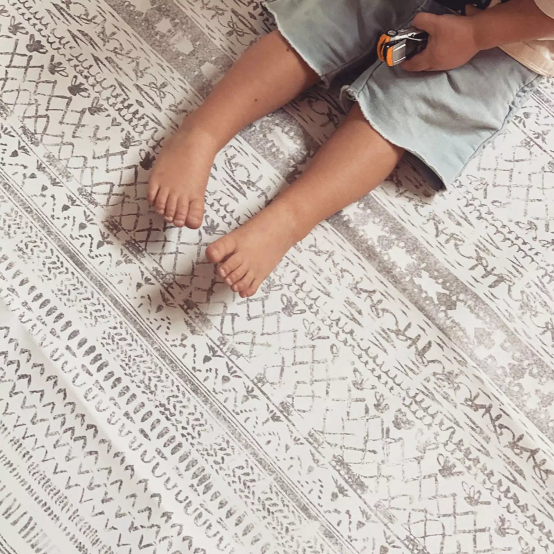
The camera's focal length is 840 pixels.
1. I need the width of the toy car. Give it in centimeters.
3.1 centimeters.
